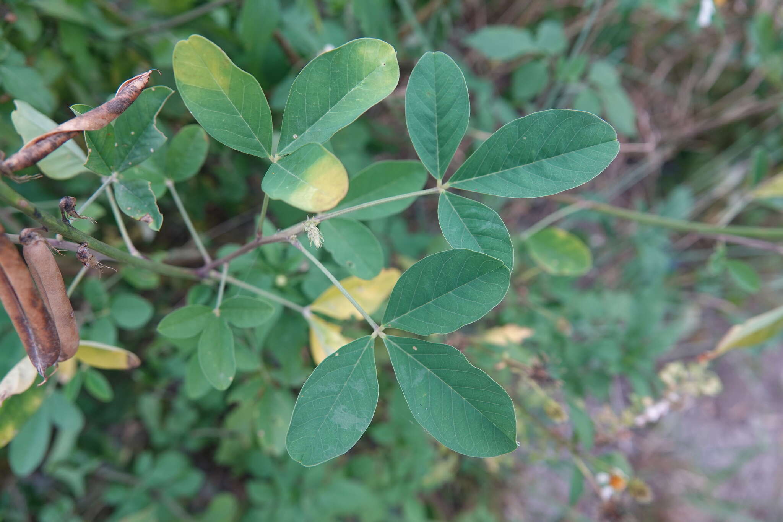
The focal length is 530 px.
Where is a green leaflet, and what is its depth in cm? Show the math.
Location: (540, 156)
Edge pixels: (449, 181), (616, 135)
Span in pixels = sqrt((616 - 449)^2 + (181 - 135)^2) = 173 px
True span ≈ 6.0 cm
Depth = focal length * true span / span in pixels = 530 * 6.0 / 173 = 18.4 cm
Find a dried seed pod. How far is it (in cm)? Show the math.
Location: (52, 290)
Edge pixels: (28, 228), (73, 352)
Span in pixels = sqrt((73 - 28)^2 + (352 - 228)^2) = 132 px
True span ≈ 4.0 cm
Depth = focal length * true span / span in pixels = 530 * 4.0 / 132 = 16.1 cm
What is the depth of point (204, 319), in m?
0.221
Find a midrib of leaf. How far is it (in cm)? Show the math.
Location: (532, 163)
Edge pixels: (452, 183), (616, 139)
Span in pixels = sqrt((616 - 452)^2 + (183 - 139)^2) = 170 px
True span ≈ 6.0 cm
Depth = focal length * true span / span in pixels = 530 * 6.0 / 170 = 18.7 cm
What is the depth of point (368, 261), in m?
0.219
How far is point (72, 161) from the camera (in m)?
0.223
